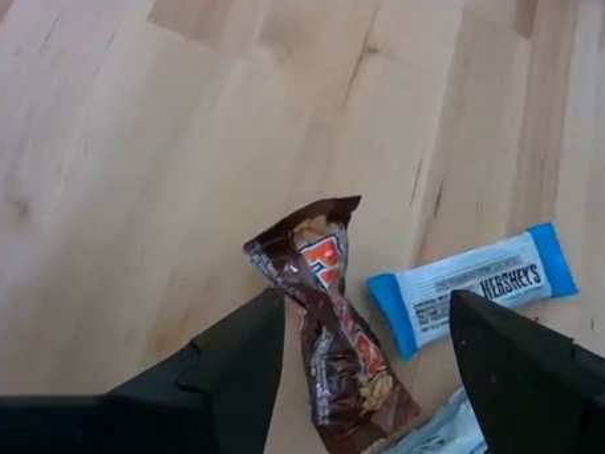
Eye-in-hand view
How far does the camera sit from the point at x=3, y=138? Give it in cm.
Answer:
15.7 centimeters.
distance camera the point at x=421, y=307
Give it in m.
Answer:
0.166 meters.
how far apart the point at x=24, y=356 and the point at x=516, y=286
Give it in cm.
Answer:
18.7 centimeters.
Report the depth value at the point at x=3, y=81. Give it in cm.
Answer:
16.2 centimeters.
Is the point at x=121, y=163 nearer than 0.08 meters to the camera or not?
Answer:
No.
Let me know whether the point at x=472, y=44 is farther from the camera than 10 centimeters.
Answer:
Yes.
